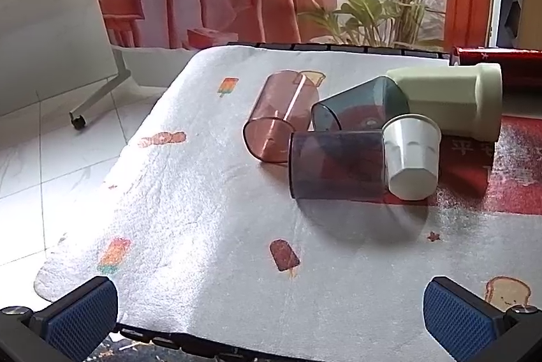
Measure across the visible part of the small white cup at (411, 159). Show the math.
Real size ≈ 8.6 cm
Opposite edges: (411, 114), (411, 201)
Size in the image = 201 - 114 = 87 px
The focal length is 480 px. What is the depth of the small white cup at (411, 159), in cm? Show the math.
Depth = focal length × real size / size in the image = 480 × 8.6 / 87 = 47.4 cm
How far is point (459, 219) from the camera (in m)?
0.431
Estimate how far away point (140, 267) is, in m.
0.423
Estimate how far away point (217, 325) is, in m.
0.368
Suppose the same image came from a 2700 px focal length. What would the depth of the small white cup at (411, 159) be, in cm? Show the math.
Depth = focal length × real size / size in the image = 2700 × 8.6 / 87 = 266.9 cm
